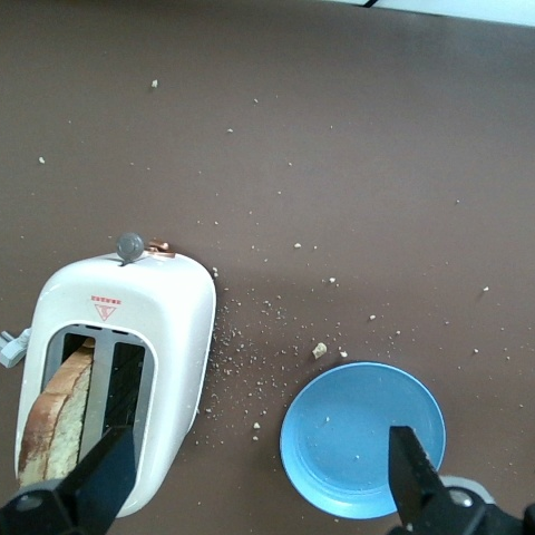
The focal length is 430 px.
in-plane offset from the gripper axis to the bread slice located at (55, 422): 15 cm to the left / 5 cm down
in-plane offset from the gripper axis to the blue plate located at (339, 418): 7 cm to the right / 15 cm down
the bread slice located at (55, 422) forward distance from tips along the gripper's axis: 13 cm
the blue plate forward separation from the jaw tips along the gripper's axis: 35 cm
